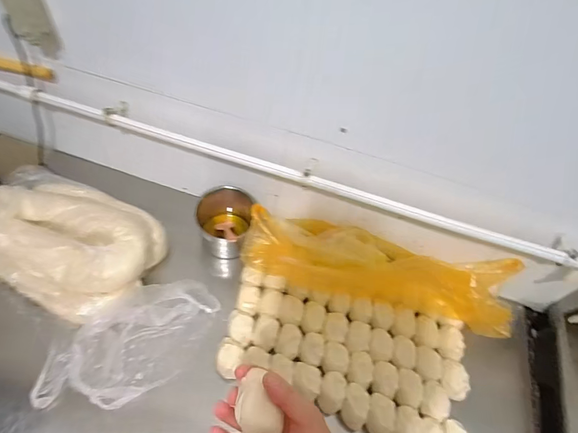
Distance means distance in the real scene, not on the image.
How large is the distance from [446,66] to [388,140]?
18.7 centimetres

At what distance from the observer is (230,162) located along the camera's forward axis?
2.342 feet

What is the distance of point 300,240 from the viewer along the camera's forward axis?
0.785 meters

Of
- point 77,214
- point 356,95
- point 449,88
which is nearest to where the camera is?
point 77,214

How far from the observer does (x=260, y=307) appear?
2.378 feet

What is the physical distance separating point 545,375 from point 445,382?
1.024 ft

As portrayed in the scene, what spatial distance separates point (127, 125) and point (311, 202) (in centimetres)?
42.6

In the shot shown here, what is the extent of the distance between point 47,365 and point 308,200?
60.2 cm

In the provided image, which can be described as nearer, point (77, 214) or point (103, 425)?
point (103, 425)

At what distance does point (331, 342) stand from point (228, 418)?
342 mm

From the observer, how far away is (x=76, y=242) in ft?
2.252

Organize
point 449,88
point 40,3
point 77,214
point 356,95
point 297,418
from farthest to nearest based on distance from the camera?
point 356,95 → point 449,88 → point 77,214 → point 40,3 → point 297,418

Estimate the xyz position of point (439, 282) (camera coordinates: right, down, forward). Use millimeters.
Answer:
(291, 130, 737)

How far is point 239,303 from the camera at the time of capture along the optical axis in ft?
2.357

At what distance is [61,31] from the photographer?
0.665 m

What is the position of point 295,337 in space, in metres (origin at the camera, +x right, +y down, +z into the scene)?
(0.011, 0.231, 0.700)

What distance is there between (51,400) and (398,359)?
0.618m

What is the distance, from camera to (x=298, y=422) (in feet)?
1.180

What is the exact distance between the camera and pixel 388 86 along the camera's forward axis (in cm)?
83.6

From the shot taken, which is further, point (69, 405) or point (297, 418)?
point (69, 405)

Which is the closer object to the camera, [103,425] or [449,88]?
[103,425]

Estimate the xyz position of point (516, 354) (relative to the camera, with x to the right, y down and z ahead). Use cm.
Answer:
(46.3, 28.4, 78.5)

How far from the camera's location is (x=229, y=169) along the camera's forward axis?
89.4 cm
